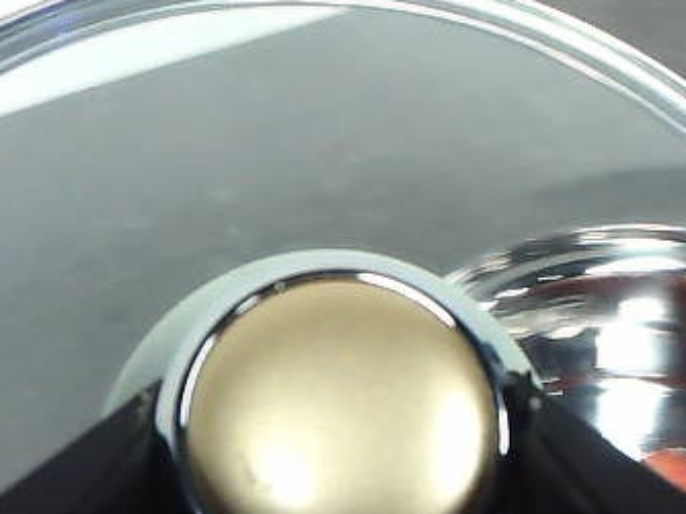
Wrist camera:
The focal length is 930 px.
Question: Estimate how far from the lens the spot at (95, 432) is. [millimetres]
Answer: Its depth is about 112 mm.

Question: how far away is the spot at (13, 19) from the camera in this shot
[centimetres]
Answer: Approximately 18.0 cm.

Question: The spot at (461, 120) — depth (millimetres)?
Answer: That's 712 mm.

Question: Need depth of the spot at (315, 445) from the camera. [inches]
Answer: The camera is 4.1 in from the spot at (315, 445).

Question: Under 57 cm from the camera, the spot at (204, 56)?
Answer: No

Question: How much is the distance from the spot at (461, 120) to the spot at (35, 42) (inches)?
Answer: Around 21.8 in, point to point.

